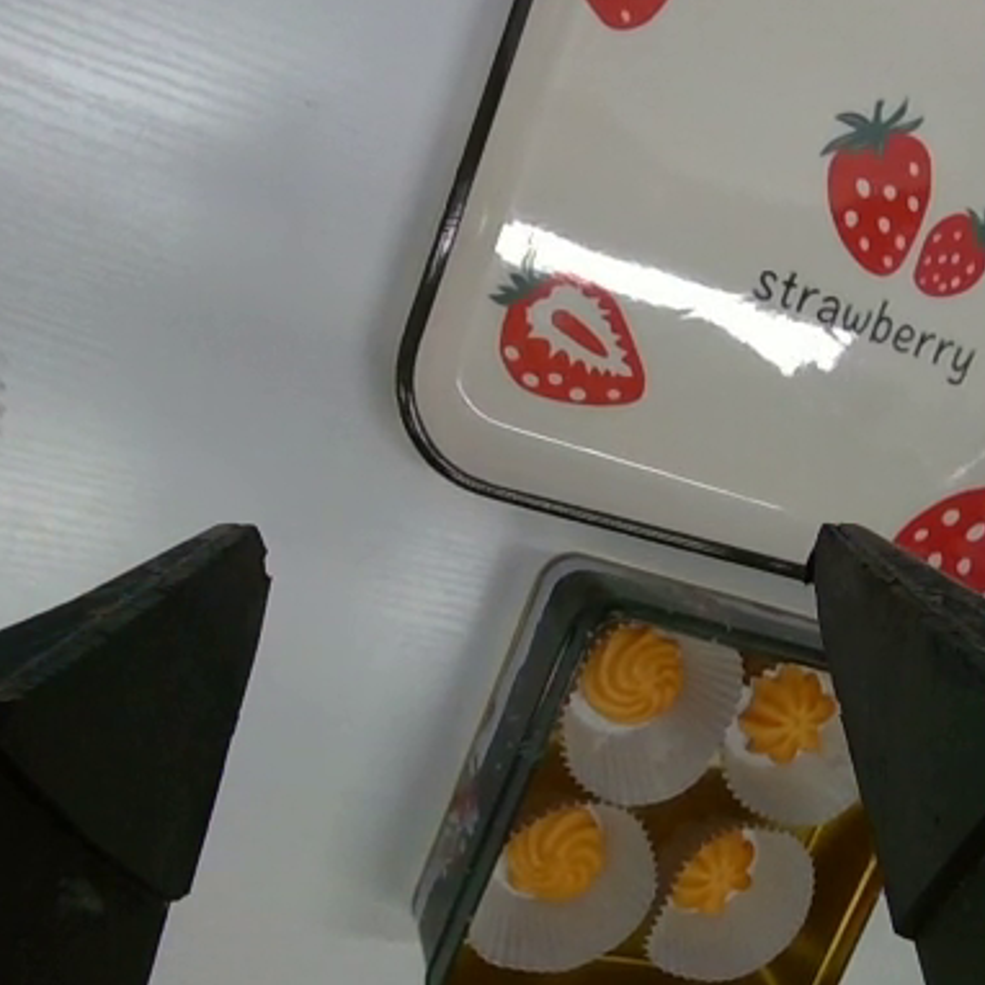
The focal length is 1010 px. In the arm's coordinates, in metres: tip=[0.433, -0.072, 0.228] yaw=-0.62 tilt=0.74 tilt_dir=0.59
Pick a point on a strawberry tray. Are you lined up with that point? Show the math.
Strawberry tray: pixel (870, 204)
Spot straight below the gripper: (373, 360)
Gap right in the image: about 0.190 m
Gap up in the image: about 0.051 m
Image right, in the arm's axes = (cos(yaw), sin(yaw)) = (cos(-0.62), sin(-0.62)) = (0.814, -0.581)
Image up, in the arm's axes = (-sin(yaw), cos(yaw)) = (0.581, 0.814)
Move = gap right * image right + gap up * image up = 0.190 * (0.814, -0.581) + 0.051 * (0.581, 0.814) = (0.184, -0.069) m
New position = tip + move = (0.433, -0.072) + (0.184, -0.069) = (0.617, -0.141) m
Length of the move = sqrt(0.184^2 + (-0.069)^2) = 0.197 m
Lined up (within 0.02 m)? 0.197 >= 0.02, so no
